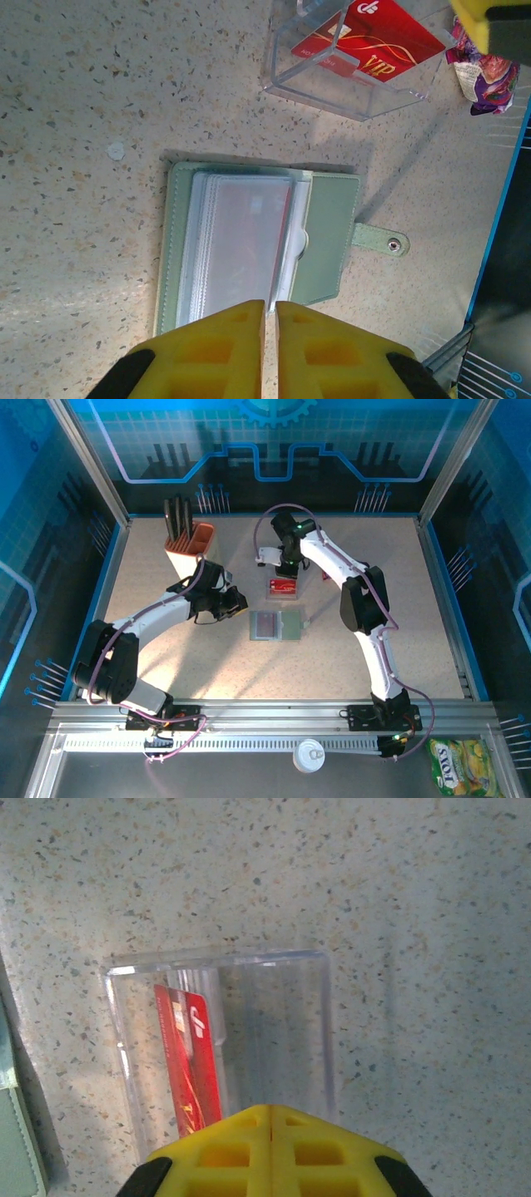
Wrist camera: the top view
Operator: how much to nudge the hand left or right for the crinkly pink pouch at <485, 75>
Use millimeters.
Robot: right by 199
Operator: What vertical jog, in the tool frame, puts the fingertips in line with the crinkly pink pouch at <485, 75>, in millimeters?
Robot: up by 40
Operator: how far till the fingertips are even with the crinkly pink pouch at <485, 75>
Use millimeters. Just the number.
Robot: 254
